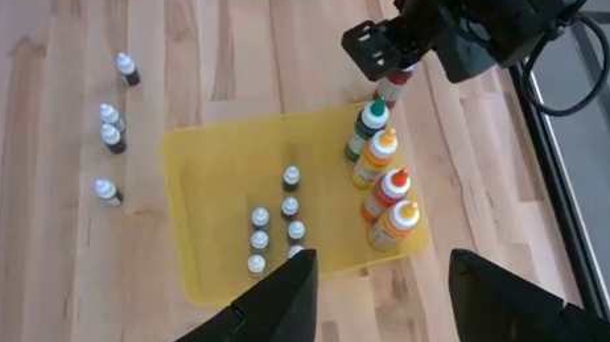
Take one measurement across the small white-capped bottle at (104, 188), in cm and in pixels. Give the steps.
Real size ≈ 3.7 cm
Opposite edges: (96, 180), (119, 204)
Size in the image = √((119 - 96)² + (204 - 180)²) = 33 px
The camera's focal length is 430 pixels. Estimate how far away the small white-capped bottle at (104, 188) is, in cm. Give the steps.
Depth = focal length · real size / size in the image = 430 · 3.7 / 33 = 48.2 cm
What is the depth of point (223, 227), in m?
0.488
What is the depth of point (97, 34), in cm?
54.0
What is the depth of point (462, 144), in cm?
59.3
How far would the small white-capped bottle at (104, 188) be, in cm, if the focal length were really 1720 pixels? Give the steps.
Depth = focal length · real size / size in the image = 1720 · 3.7 / 33 = 192.8 cm
